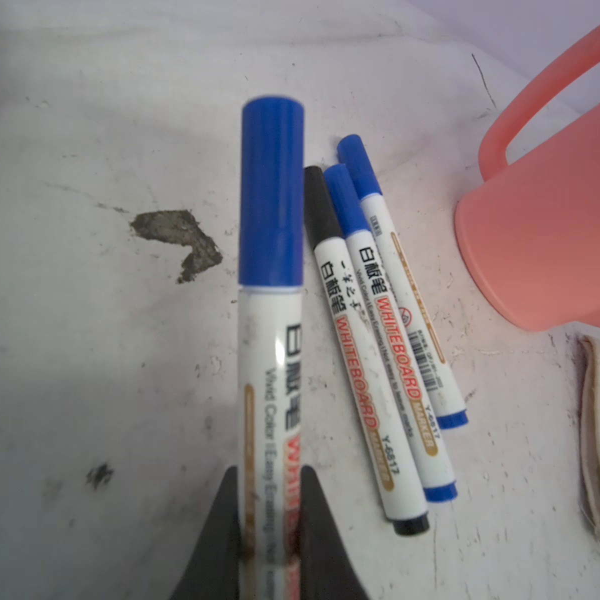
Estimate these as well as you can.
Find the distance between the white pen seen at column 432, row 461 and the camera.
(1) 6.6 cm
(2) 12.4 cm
(2) 12.4 cm
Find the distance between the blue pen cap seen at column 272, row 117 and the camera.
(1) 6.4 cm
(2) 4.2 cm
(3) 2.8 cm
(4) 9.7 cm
(1) 6.4 cm
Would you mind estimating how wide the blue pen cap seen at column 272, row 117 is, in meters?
0.012 m
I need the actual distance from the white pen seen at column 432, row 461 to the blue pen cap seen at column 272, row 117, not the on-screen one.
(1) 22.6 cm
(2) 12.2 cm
(2) 12.2 cm
